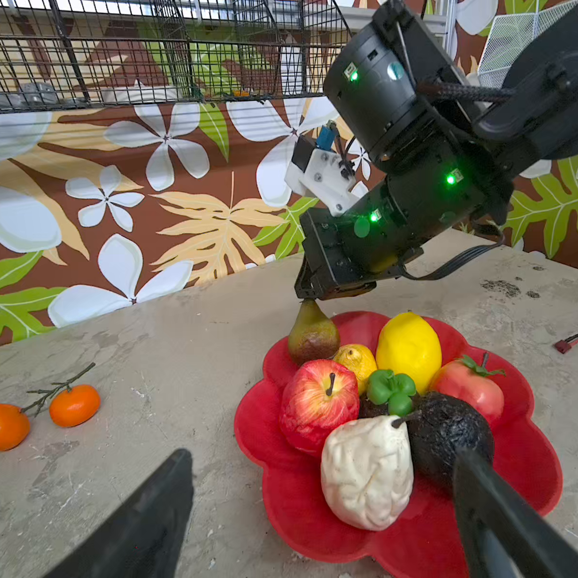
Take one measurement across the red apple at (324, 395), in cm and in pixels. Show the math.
True span ≈ 7.5 cm
Edge pixels: (284, 435), (351, 371)
Span in the image = √((351 - 284)² + (435 - 371)²) = 93 px
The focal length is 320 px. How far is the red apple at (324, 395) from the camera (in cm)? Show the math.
Depth = focal length × true span / span in the image = 320 × 7.5 / 93 = 25.8 cm
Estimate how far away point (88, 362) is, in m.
0.422
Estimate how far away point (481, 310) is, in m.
0.475
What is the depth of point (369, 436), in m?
0.212
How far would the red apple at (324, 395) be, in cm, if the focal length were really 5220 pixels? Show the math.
Depth = focal length × true span / span in the image = 5220 × 7.5 / 93 = 421.0 cm
